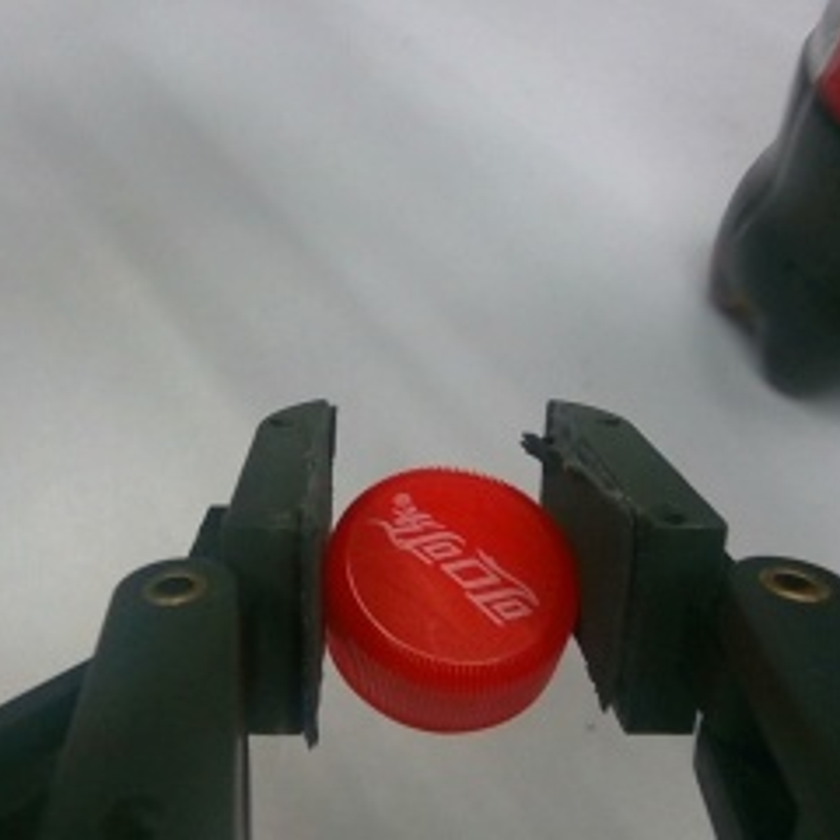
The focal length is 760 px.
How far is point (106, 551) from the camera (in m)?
0.158
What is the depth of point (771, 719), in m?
0.059
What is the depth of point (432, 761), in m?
0.134
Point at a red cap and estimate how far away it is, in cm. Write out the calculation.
Position in the image: (453, 596)
Endpoints: (451, 470), (451, 733)
Span in the image = 733 - 470 = 263 px
Physical span: about 3.0 cm
Depth = focal length * physical span / span in the image = 760 * 3.0 / 263 = 8.7 cm
